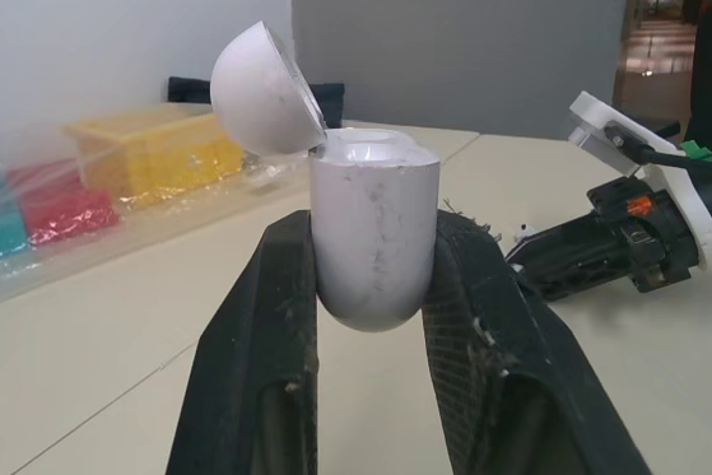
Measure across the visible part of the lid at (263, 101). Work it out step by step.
Actual size ≈ 2.0 cm
Endpoints: (229, 45), (294, 153)
Size in pixels = √((294 − 229)² + (153 − 45)²) = 126 px
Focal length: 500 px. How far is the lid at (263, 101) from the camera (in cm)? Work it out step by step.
Distance from the camera = focal length × actual size / size in pixels = 500 × 2.0 / 126 = 7.9 cm
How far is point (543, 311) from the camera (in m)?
0.066
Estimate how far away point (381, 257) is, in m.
0.075
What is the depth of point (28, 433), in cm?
23.2
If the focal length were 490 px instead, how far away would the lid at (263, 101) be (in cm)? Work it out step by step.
Distance from the camera = focal length × actual size / size in pixels = 490 × 2.0 / 126 = 7.8 cm
